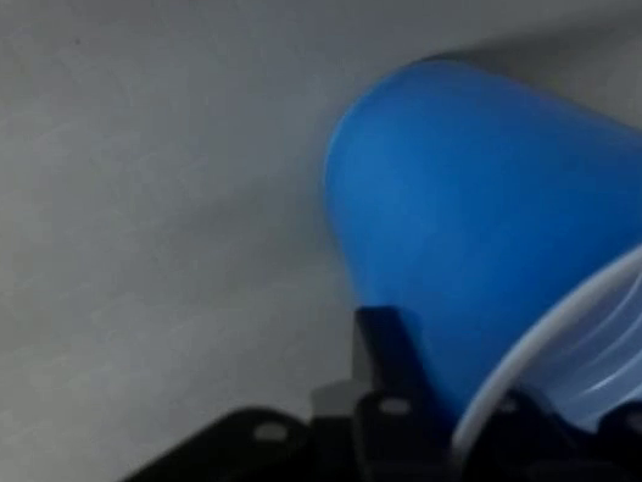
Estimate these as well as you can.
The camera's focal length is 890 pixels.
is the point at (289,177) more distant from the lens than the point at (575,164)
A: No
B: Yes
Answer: B
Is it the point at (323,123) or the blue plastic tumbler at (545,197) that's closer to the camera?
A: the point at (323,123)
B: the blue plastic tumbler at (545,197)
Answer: B
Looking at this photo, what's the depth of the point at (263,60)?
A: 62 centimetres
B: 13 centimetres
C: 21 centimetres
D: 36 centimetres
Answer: C
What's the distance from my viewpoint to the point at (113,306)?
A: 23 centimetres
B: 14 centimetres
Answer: A
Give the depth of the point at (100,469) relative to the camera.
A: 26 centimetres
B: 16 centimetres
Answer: A
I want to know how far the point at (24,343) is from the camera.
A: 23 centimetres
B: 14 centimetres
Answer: A
